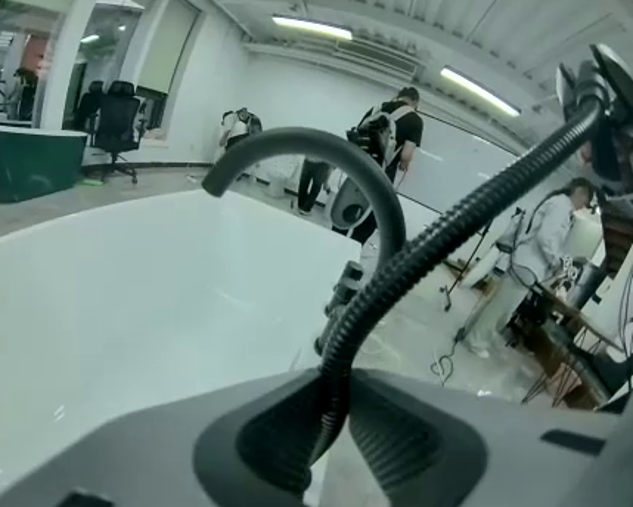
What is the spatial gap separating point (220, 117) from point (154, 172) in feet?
5.427

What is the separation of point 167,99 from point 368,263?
3.603m

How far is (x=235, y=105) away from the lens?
3615 mm

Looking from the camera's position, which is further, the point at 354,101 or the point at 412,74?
the point at 354,101

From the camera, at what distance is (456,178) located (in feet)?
5.860

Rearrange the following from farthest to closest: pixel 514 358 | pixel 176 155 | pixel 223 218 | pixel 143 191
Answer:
pixel 176 155
pixel 143 191
pixel 514 358
pixel 223 218

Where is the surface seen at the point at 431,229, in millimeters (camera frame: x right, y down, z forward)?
(55, -12, 97)

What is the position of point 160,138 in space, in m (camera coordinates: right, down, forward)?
(-2.276, -1.660, 2.693)

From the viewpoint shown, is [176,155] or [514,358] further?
[176,155]

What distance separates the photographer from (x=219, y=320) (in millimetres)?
836

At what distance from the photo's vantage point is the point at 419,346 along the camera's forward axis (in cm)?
128.2

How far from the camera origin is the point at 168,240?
69.2cm

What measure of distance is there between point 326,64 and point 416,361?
13.040 ft

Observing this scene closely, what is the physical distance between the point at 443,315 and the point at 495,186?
6.643 ft

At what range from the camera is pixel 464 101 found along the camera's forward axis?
2.724m

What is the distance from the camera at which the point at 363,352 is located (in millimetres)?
1126

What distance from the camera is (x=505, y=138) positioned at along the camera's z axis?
256.4cm

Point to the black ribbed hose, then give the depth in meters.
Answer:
[436,246], 0.094 meters
